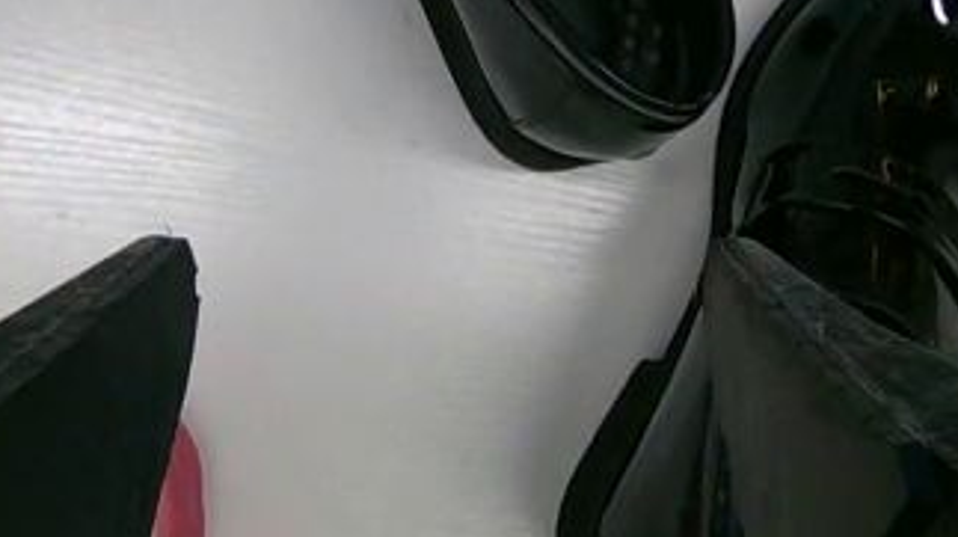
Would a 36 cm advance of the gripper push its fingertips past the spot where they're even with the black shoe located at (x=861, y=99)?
Yes.
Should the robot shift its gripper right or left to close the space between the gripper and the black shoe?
right
